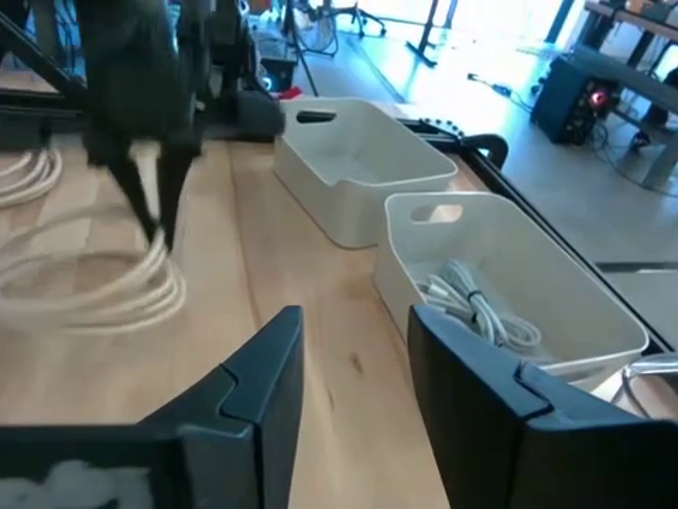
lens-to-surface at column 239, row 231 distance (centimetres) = 45.7
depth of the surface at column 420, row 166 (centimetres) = 51.8
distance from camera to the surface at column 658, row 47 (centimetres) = 331.2
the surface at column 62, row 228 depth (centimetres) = 40.9
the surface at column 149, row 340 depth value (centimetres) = 33.5
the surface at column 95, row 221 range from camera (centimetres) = 42.6
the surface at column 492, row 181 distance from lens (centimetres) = 64.0
